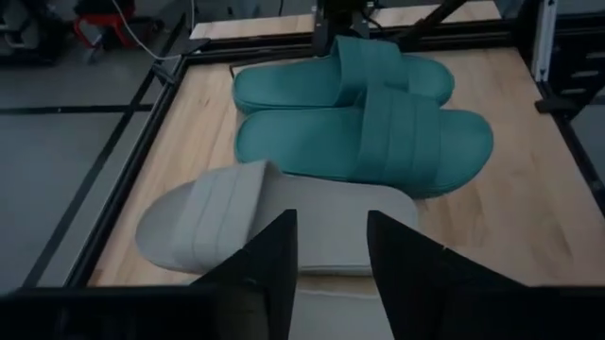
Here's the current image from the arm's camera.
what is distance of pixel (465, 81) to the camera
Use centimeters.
59.1

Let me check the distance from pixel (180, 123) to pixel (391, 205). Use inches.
19.6

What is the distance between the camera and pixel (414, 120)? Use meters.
0.286

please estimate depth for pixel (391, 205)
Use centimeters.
27.0

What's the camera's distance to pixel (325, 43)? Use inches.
25.7

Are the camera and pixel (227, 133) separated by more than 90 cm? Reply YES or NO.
NO

